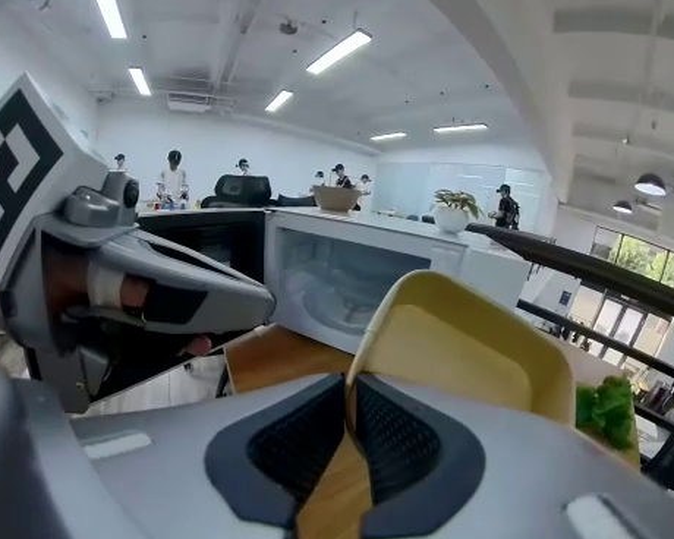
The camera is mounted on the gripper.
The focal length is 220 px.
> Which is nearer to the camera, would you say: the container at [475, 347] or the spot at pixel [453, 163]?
The container at [475, 347].
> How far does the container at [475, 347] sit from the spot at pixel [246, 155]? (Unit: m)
Around 5.647 m.
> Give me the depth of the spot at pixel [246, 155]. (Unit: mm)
Around 4605 mm.
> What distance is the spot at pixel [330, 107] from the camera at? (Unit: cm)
Around 479.5 cm.
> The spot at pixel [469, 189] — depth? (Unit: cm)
Around 438.4 cm.
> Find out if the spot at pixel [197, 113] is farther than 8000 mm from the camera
No.
